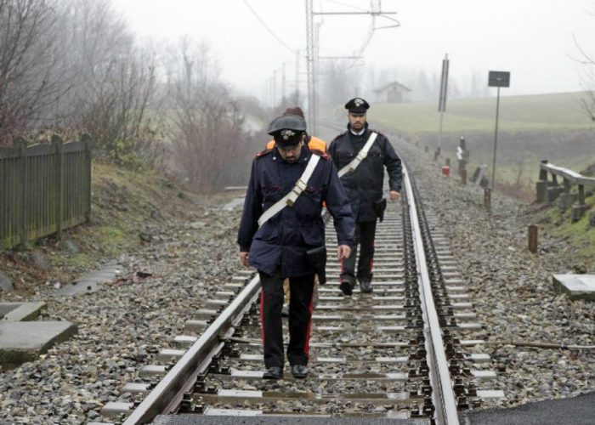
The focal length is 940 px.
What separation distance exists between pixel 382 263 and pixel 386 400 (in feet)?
21.8

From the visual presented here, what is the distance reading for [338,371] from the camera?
23.9ft

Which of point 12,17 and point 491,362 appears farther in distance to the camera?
point 12,17

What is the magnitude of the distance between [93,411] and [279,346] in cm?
155

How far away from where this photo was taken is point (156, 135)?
25.2m

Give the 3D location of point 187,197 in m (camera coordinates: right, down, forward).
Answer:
(-2.63, -0.36, 22.42)

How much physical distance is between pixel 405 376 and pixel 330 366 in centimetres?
75

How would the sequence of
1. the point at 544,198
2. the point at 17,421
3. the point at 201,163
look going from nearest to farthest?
the point at 17,421 → the point at 544,198 → the point at 201,163

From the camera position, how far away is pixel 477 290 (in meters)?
10.9

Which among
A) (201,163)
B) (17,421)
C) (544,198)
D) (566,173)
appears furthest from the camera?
(201,163)

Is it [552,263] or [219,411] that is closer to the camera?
[219,411]

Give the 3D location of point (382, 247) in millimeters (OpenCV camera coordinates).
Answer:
(1294, 540, 14352)

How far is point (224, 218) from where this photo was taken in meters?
19.8

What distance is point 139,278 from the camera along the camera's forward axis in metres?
12.0

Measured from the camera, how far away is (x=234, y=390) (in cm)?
651

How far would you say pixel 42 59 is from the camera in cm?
1678

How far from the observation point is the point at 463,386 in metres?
6.42

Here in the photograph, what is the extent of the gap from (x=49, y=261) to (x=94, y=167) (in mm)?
7397

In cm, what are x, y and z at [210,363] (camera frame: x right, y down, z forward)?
(-66, 114, 707)

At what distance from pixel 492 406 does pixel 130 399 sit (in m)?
2.42

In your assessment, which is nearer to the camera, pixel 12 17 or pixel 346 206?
pixel 346 206

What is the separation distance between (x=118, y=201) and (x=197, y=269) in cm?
571

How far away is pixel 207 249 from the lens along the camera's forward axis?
48.0 ft
